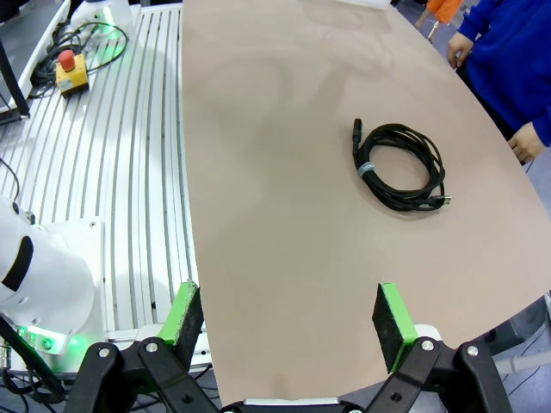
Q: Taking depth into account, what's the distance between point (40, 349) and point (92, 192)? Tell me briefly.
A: 28.3 cm
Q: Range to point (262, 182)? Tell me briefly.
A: I'd say 36.0 cm.
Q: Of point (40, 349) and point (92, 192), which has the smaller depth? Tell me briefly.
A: Going with point (40, 349).
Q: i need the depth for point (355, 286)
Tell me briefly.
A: Its depth is about 31.4 cm.
